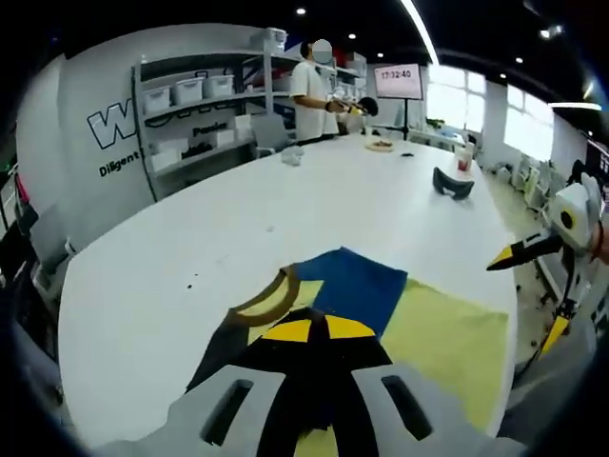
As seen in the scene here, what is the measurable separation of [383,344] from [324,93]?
1632 millimetres

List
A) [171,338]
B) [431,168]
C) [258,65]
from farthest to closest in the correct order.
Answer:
[258,65], [431,168], [171,338]

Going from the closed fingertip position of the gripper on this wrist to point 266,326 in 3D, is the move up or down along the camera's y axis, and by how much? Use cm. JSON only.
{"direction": "down", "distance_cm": 9.2}

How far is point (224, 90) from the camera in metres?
1.663

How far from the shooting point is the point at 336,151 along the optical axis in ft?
3.729

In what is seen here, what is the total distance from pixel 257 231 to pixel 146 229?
417 mm

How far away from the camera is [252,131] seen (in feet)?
7.042

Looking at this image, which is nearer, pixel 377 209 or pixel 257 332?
pixel 257 332

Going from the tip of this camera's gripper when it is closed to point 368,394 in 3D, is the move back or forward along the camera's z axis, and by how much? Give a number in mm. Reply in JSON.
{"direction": "back", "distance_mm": 80}

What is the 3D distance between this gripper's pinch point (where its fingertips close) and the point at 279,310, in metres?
0.184

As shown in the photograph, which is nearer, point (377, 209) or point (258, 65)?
point (377, 209)

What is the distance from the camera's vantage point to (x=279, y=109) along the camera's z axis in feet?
9.811

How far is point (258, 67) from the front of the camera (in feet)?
7.480

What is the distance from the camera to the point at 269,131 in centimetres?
212.6

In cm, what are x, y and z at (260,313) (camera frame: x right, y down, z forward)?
(-7.4, 12.9, 28.2)

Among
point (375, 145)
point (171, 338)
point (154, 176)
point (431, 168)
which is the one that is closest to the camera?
point (171, 338)

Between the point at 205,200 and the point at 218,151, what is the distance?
4.955 ft

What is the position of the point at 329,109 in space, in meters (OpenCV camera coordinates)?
(0.145, -0.832, 1.245)

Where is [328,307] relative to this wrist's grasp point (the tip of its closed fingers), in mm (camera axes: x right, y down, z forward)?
(32, 68, 165)

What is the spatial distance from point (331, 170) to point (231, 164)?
2.193 meters

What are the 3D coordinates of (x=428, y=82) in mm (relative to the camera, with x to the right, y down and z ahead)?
(3197, -3899, 3616)

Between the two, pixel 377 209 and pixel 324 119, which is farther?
pixel 324 119

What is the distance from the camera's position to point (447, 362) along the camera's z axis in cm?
18.5

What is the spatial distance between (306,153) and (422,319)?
1035mm

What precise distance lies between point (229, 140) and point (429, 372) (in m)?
2.461

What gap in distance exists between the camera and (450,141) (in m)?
2.210

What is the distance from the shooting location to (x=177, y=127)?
73.14 inches
